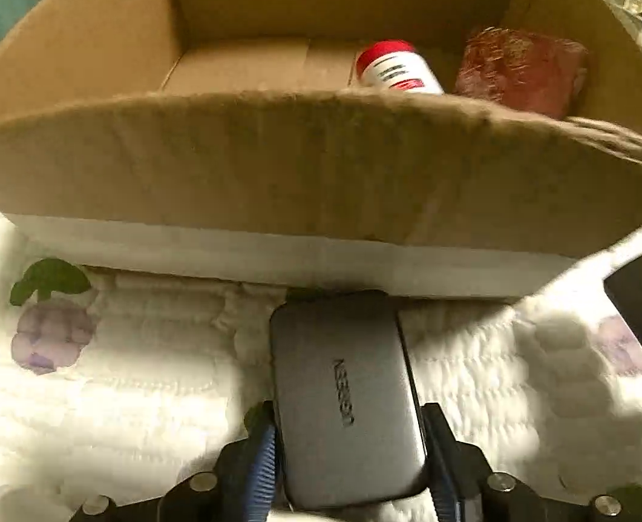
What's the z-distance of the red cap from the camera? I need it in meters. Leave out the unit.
0.164
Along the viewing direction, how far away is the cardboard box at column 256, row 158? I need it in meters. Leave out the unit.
0.068
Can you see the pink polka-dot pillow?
no
